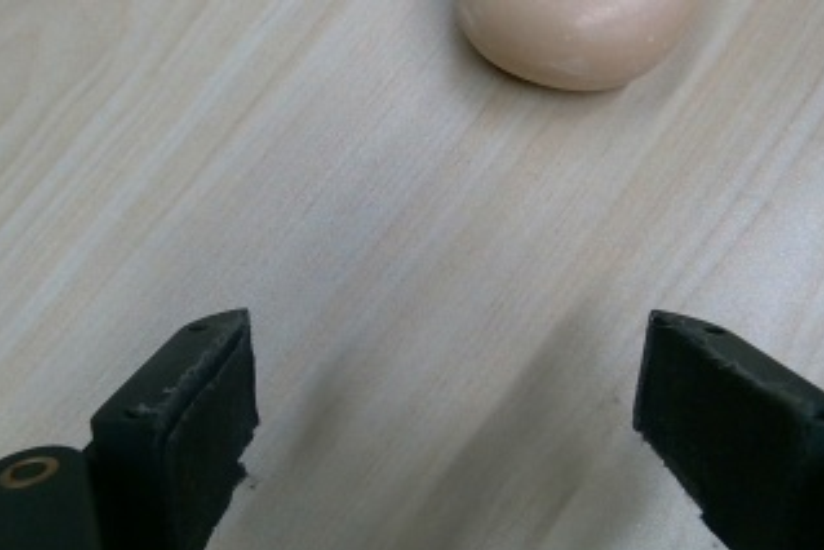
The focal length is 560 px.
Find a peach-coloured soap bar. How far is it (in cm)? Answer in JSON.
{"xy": [569, 45], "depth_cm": 11.5}
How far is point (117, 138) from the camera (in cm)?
13.7
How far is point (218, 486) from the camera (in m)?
0.080
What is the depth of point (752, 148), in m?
0.130
